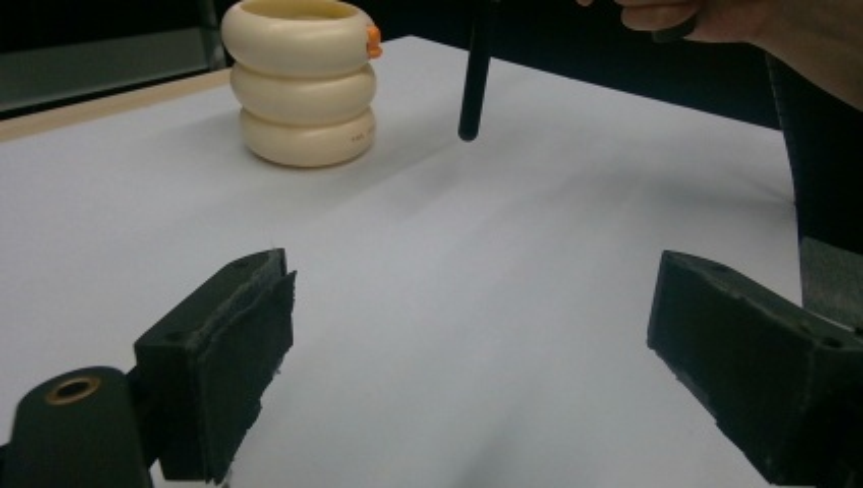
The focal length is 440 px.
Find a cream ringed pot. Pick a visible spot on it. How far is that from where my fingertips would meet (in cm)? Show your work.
Where the fingertips would meet: pixel (469, 273), depth ~ 11.4 cm
Cream ringed pot: pixel (300, 43), depth ~ 26.8 cm
Forward = object depth - fingertip depth = 26.8 - 11.4 = 15.4 cm
Right of the fingertips ~ -9.0 cm
Down from the fingertips ~ -13.0 cm
Total distance = sqrt(forward**2 + right**2 + down**2) = sqrt(15.4**2 + (-9.0)**2 + (-13.0)**2) = 22.1 cm
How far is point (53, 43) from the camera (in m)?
1.353
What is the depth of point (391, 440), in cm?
17.3
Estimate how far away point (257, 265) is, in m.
0.083
